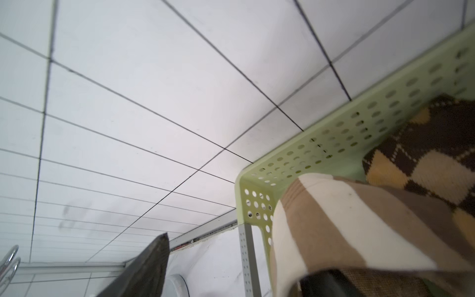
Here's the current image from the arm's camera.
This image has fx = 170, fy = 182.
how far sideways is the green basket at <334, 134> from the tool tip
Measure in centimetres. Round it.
12 centimetres right
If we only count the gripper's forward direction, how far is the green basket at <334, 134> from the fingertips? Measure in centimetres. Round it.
Approx. 11 centimetres
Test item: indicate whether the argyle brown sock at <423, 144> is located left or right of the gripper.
Right
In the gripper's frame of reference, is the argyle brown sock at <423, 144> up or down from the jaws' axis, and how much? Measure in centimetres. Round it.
3 centimetres up
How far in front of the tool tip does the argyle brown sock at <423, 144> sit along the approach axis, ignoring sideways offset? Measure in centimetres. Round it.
Approx. 7 centimetres
